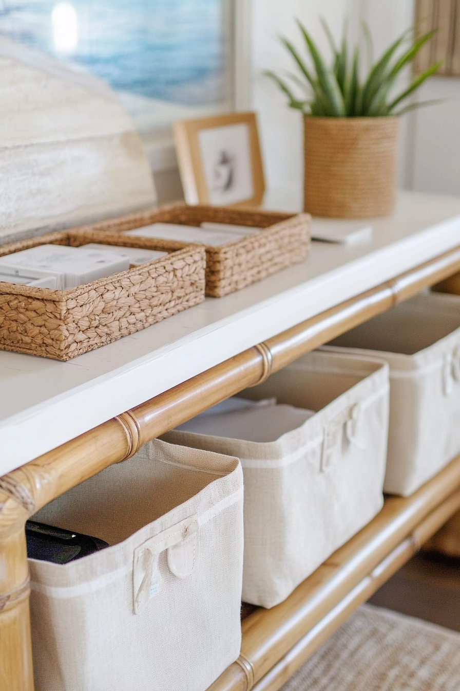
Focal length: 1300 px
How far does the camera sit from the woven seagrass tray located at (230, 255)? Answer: About 1.58 metres.
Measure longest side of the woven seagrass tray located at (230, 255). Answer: About 0.29 metres.
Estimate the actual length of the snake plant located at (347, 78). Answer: About 0.27 metres.
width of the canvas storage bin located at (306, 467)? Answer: About 0.27 metres.
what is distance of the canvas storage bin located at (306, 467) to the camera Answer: About 1.60 metres.
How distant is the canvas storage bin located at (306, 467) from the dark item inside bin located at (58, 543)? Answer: About 0.34 metres.
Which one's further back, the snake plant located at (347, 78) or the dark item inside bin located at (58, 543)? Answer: The snake plant.
